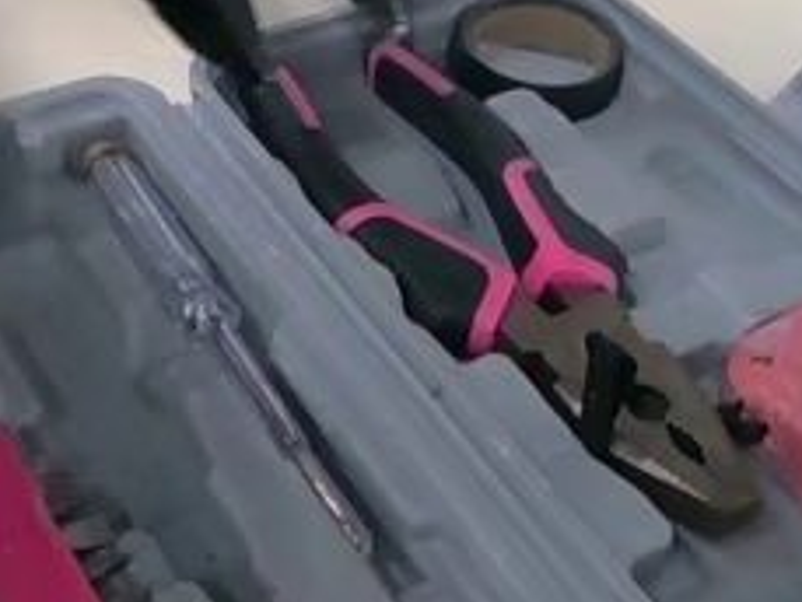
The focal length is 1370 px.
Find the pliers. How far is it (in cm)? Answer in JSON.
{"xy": [548, 309], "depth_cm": 27.8}
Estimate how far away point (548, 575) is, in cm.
22.5
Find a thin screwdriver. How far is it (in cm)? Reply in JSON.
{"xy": [145, 222], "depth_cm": 29.4}
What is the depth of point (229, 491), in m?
0.24
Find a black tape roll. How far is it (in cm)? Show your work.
Location: (509, 22)
Opposite edges: (452, 33), (623, 71)
Apparent span = √((623 − 452)² + (71 − 33)²) = 175 px
Physical span ≈ 4.3 cm
Distance from the camera = focal length × physical span / apparent span = 1370 × 4.3 / 175 = 33.7 cm
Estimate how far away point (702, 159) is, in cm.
32.7
